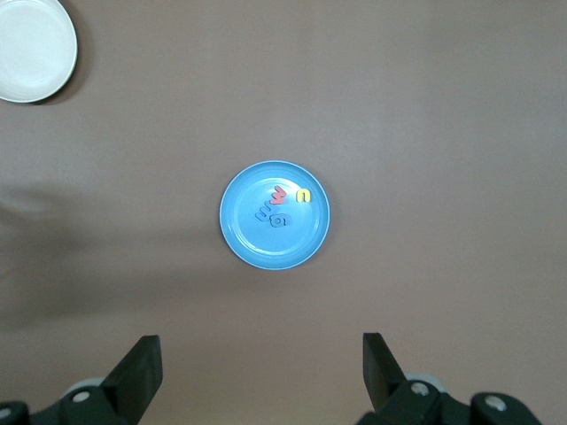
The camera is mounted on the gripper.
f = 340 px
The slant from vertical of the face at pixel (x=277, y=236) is 89°.
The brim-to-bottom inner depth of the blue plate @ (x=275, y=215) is 18 mm.
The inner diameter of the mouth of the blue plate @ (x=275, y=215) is 185 mm.
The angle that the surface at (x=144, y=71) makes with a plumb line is 90°.
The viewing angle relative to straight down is 5°.
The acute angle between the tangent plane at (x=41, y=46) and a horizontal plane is 1°.
